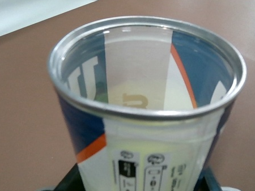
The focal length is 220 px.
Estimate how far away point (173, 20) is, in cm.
14.2
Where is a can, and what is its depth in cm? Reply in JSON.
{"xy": [148, 122], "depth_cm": 7.9}
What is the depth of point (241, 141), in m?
0.327
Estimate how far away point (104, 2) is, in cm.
59.3
